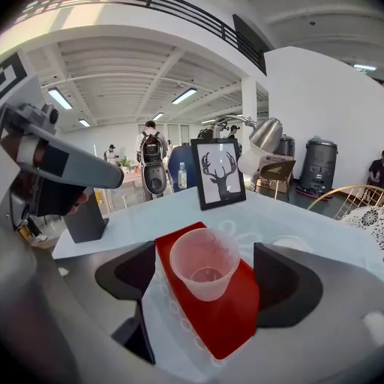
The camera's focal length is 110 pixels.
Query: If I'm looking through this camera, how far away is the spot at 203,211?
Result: 31 cm
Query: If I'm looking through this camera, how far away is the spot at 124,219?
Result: 30 cm
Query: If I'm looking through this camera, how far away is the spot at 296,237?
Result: 16 cm
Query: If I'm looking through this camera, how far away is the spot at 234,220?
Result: 25 cm
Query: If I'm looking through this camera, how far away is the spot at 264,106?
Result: 292 cm
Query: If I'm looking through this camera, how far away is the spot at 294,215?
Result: 22 cm
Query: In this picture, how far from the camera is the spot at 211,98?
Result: 297 cm
